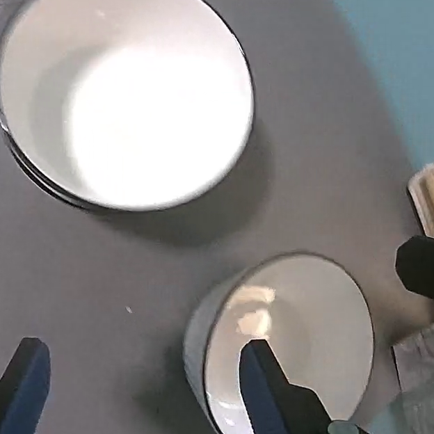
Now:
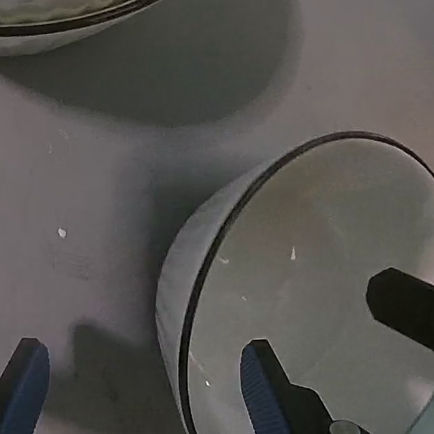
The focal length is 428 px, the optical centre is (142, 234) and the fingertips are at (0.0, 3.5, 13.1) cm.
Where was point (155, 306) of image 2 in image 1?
[183, 350]
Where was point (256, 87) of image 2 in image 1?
[244, 218]
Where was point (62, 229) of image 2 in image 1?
[129, 307]
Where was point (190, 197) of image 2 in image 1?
[204, 285]
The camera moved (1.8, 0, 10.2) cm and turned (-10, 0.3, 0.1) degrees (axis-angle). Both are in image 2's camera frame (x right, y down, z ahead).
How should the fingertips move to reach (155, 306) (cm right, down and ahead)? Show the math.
In image 1: (183, 350)
Lens distortion: too large to triangulate
Depth ≈ 13.7 cm
Right of the camera = (x − centre x) × depth ÷ focal length = (155 − 142) × 13.7 ÷ 428 = 0.4 cm
Down from the camera = (y − centre y) × depth ÷ focal length = (306 − 234) × 13.7 ÷ 428 = 2.3 cm
From the fingertips = (right, down, depth) − fingertips = (0.4, 2.3, 13.7) − (0.0, 3.5, 13.1) = (0.4, -1.2, 0.6) cm
Between the fingers? maybe
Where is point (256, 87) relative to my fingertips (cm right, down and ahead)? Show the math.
In image 1: (244, 218)
Lens distortion: too large to triangulate
Depth ≈ 14.5 cm
Right of the camera ≈ 4.1 cm
Down from the camera ≈ -5.3 cm
From the fingertips = (right, down, depth) − fingertips = (4.1, -5.3, 14.5) − (0.0, 3.5, 13.1) = (4.1, -8.8, 1.4) cm
Between the fingers? no
